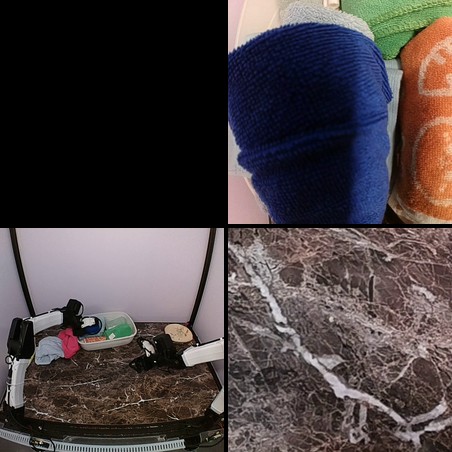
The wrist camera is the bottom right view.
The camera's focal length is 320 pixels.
The camera is separated from the marble table at (268, 301) by 187 mm.
The camera is separated from point (322, 347) by 177 mm.
The camera is separated from point (374, 248) by 195 mm.
The camera is separated from point (387, 272) by 190 mm.
